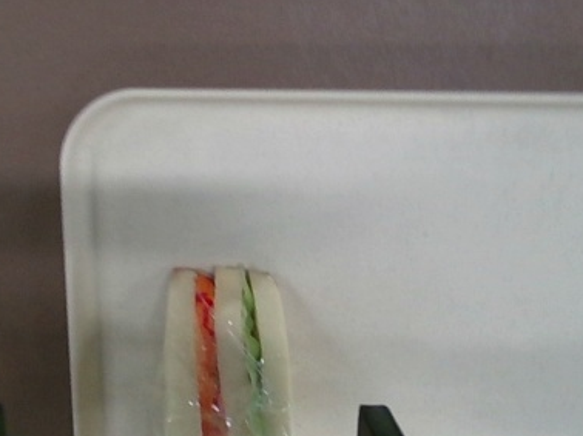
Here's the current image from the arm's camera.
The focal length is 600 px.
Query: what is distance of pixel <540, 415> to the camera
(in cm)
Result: It's roughly 28.2 centimetres from the lens.
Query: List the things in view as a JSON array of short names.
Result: ["sandwich", "tray", "brown surface", "gripper finger"]
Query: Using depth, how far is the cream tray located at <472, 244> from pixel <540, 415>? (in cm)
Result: Roughly 8.7 centimetres.
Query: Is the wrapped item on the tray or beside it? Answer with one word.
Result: On
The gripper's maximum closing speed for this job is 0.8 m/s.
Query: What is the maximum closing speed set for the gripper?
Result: 0.8 m/s
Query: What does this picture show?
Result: A plastic-wrapped sandwich with red and green fillings lies on a cream tray on a brown surface, with a dark gripper tip at the bottom edge.
